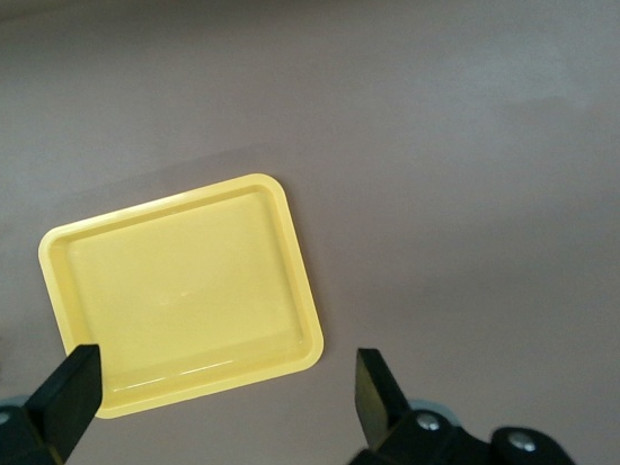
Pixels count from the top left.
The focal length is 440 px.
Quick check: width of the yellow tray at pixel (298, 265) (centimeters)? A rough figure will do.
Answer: Something like 33 centimeters.
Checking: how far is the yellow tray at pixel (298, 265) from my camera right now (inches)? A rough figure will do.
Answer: 22 inches.
